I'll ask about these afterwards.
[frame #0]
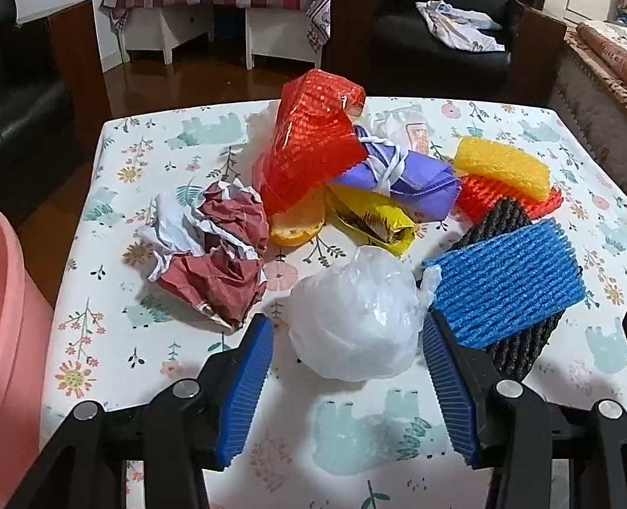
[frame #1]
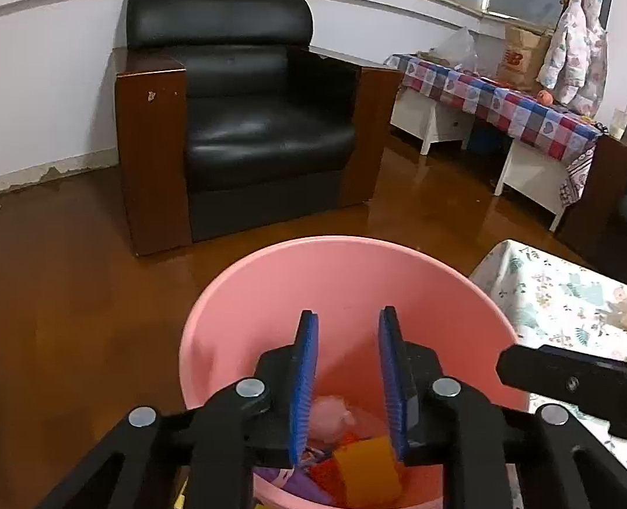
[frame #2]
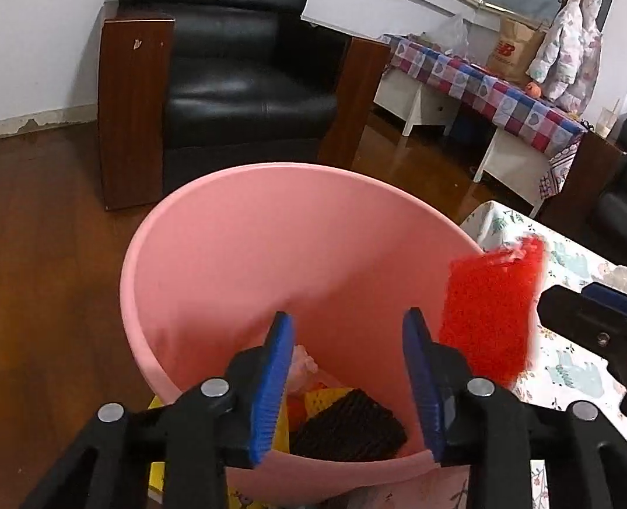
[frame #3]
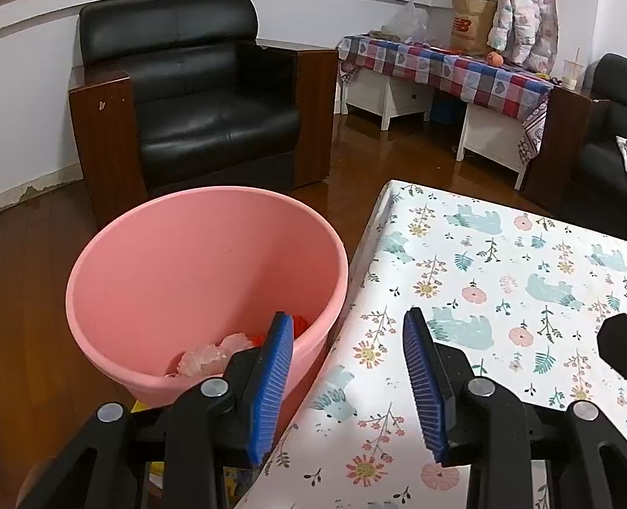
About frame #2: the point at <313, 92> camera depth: 106.2 cm.
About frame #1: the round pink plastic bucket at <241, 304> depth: 26.1 cm.
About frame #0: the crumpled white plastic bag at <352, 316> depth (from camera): 13.9 cm.
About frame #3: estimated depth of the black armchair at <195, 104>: 115.9 cm.
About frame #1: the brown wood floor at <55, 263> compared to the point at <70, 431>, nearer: The point at <70, 431>.
